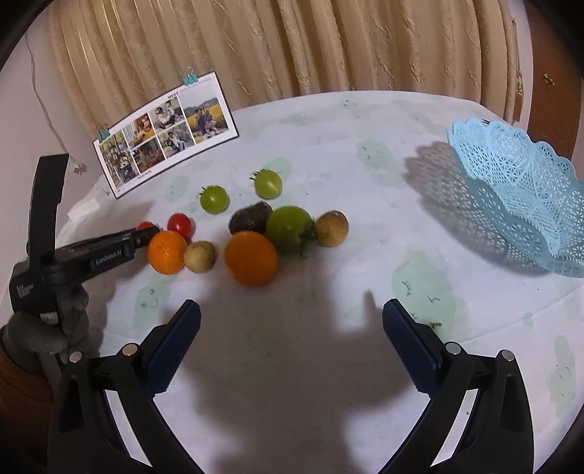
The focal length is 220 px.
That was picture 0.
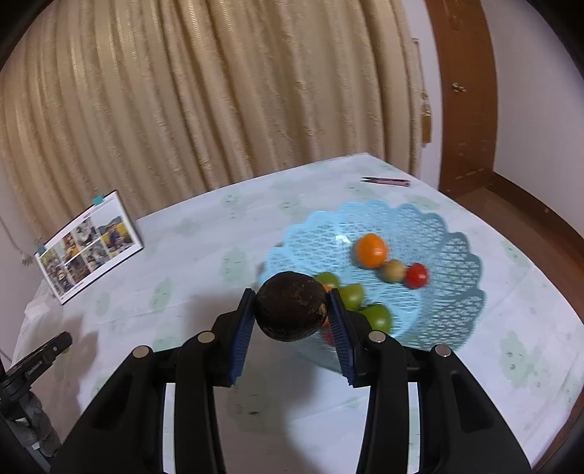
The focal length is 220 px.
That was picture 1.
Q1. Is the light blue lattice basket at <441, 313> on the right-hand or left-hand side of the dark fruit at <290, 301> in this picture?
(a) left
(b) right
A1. (b)

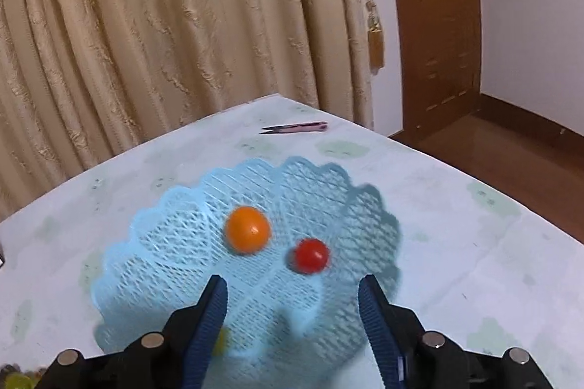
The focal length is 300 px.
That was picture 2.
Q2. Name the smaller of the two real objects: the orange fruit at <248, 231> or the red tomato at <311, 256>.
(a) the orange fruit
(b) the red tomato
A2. (b)

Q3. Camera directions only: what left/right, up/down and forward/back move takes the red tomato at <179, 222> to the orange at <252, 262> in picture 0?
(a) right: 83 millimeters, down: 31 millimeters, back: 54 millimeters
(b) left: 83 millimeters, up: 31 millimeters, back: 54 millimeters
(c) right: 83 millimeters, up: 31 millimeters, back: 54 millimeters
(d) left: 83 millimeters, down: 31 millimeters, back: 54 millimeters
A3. (a)

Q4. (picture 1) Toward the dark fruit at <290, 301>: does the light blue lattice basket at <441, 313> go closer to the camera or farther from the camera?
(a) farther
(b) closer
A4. (b)

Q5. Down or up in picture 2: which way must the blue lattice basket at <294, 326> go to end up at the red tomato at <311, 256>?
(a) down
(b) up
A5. (b)

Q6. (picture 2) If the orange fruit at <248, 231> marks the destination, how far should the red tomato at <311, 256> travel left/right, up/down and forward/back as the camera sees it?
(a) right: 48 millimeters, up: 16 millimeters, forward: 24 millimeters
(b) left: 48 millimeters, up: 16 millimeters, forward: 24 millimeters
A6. (b)

